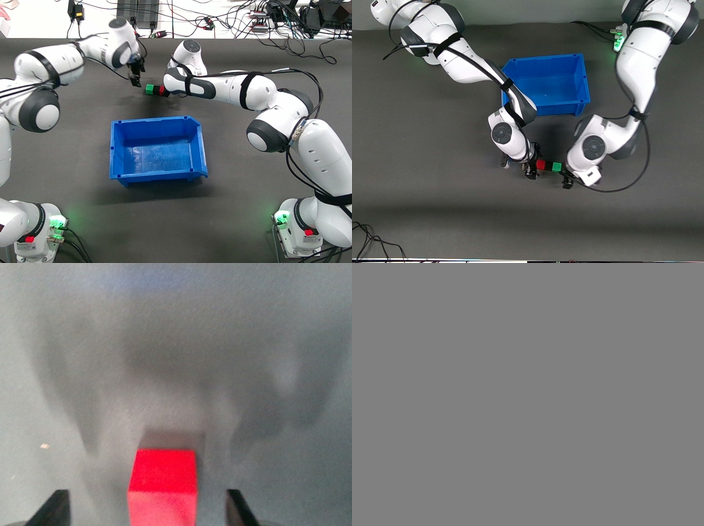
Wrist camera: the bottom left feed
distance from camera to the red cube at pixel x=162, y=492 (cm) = 13.8
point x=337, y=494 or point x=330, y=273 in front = point x=330, y=273
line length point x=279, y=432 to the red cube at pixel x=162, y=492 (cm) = 7.5
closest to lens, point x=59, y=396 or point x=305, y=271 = point x=305, y=271
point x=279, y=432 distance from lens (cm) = 16.0
